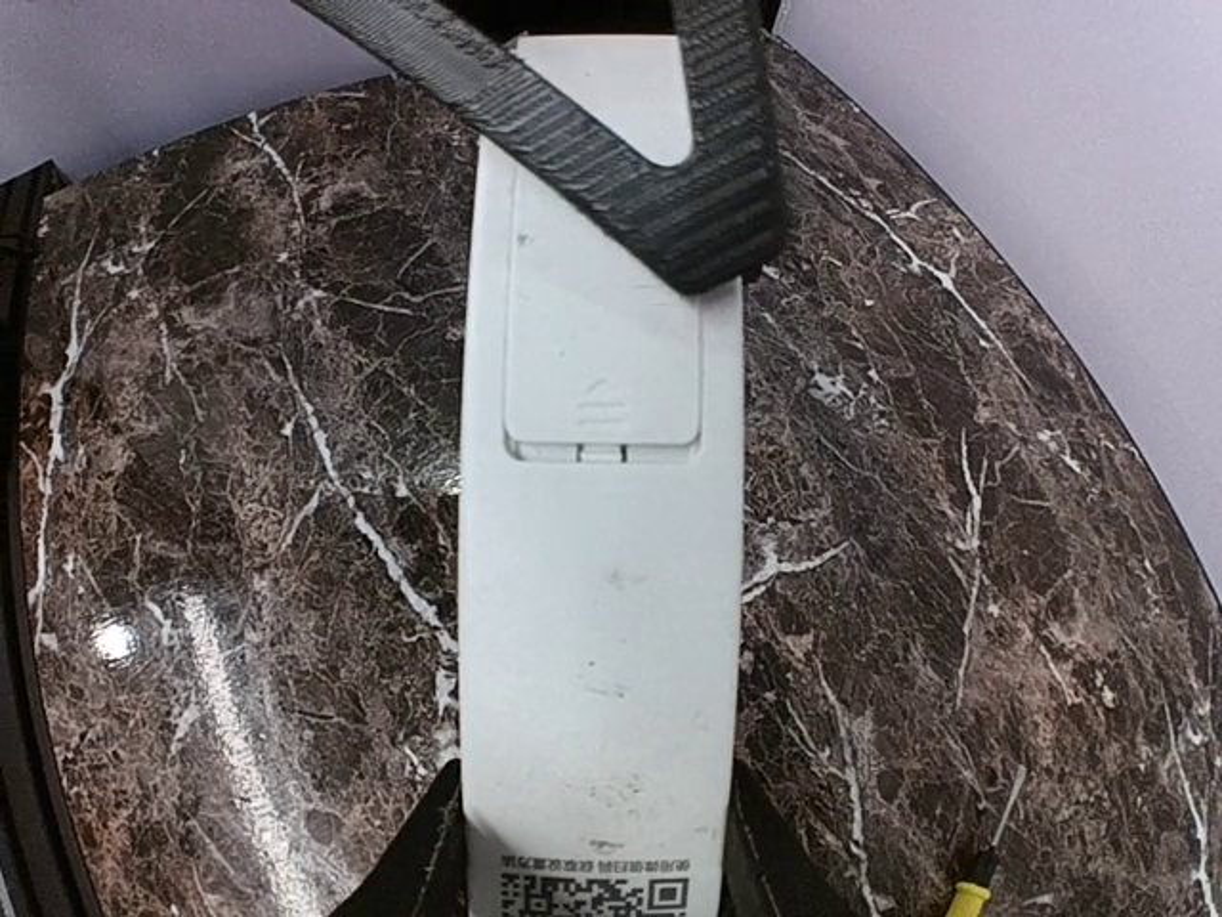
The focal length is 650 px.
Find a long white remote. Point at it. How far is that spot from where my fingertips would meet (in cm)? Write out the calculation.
Where the fingertips would meet: at (595, 791), depth ≈ 9.4 cm
Long white remote: at (600, 530), depth ≈ 7.8 cm
Ahead = object depth - fingertip depth = 7.8 - 9.4 = -1.6 cm
Right of the fingertips ≈ 0.1 cm
Down from the fingertips ≈ -4.4 cm
Total distance = sqrt(ahead^2 + right^2 + down^2) = sqrt((-1.6)^2 + 0.1^2 + (-4.4)^2) = 4.7 cm
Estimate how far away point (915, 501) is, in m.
0.335
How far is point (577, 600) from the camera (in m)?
0.077
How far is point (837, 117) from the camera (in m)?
0.501
